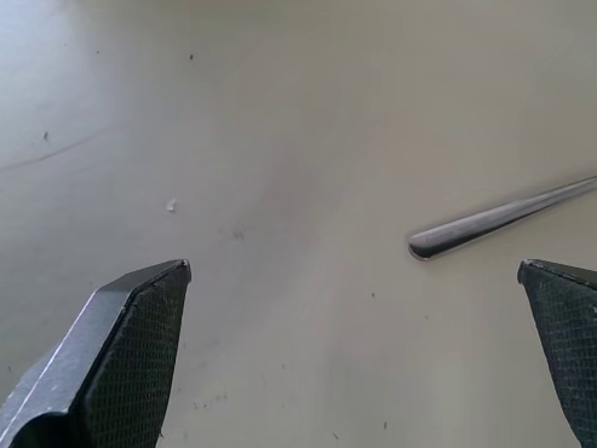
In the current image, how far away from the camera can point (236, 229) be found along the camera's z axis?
0.197m

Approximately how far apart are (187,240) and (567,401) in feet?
0.469

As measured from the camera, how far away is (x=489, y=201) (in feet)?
0.707

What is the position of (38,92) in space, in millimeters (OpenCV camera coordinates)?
(-127, -64, 230)

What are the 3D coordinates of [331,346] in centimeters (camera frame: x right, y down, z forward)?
(1.2, 4.5, 17.3)

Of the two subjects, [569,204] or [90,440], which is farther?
[569,204]

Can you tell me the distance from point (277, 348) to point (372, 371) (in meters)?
0.035

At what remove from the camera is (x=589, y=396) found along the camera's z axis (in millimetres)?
80

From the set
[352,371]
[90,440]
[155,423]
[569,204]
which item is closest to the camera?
[90,440]

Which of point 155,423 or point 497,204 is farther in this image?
point 497,204

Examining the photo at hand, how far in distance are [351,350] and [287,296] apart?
0.031 m

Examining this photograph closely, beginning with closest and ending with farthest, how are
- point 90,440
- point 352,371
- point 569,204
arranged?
point 90,440
point 352,371
point 569,204

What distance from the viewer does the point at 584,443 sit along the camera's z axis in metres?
0.080

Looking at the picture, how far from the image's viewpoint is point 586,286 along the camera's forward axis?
82 millimetres

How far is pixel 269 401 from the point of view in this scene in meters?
0.158

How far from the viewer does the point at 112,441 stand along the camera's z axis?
6.2cm

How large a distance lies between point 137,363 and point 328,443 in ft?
0.337

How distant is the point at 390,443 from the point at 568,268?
0.298 feet

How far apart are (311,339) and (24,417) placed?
0.126 m

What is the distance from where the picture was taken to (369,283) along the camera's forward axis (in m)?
0.189

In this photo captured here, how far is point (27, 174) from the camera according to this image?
20.1 cm

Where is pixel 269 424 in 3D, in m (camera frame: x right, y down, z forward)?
(-0.010, 0.066, 0.154)

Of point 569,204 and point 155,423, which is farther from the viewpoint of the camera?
point 569,204
